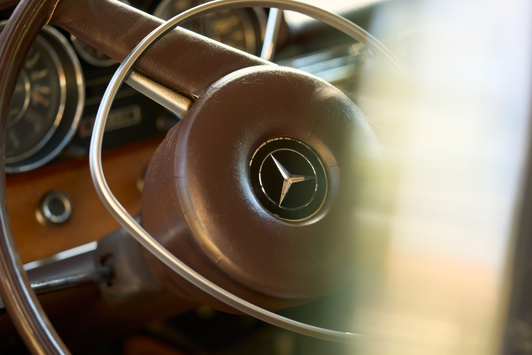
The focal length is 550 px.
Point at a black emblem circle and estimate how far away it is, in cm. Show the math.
Position in the image: (289, 178)
Edge pixels: (265, 142), (312, 215)
Span in pixels = sqrt((312 - 265)^2 + (215 - 142)^2) = 87 px
Actual span ≈ 5.6 cm
Distance from the camera = focal length * actual span / span in pixels = 550 * 5.6 / 87 = 35.4 cm
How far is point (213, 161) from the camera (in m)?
0.339
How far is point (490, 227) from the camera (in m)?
0.358
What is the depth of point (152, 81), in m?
0.370
